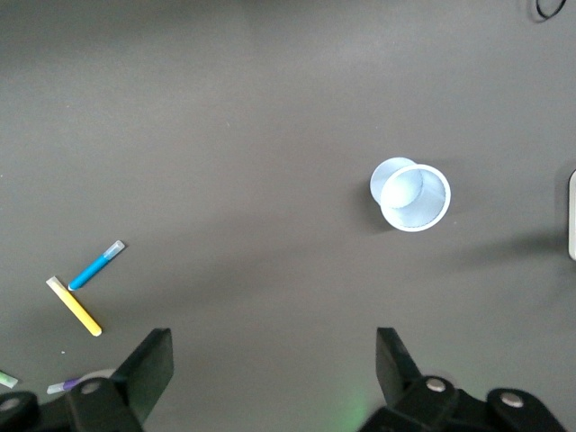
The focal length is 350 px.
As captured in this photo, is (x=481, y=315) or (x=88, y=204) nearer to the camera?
(x=88, y=204)

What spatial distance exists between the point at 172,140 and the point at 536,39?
54.1 centimetres

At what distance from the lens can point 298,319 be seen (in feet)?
2.036

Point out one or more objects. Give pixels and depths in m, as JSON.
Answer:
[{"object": "blue marker", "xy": [94, 265], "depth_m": 0.581}, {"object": "blue cup", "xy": [412, 194], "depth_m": 0.542}]

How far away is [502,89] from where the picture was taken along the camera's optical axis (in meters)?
0.501

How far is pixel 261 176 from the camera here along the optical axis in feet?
1.783

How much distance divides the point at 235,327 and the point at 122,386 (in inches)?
21.00

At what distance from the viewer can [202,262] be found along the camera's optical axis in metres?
0.589

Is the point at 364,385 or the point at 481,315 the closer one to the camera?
the point at 481,315

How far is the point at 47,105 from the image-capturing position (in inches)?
20.26

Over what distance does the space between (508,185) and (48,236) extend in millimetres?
753

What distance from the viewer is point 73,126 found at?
52.3 cm

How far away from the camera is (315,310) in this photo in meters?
0.614

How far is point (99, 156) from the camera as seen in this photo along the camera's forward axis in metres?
0.536

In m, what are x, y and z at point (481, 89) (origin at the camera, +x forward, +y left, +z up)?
(0.501, -0.277, 0.186)

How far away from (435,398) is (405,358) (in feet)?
0.073

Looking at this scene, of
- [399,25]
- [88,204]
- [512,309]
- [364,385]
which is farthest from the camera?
[364,385]

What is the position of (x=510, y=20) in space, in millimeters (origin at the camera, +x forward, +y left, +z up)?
(474, -303, 271)
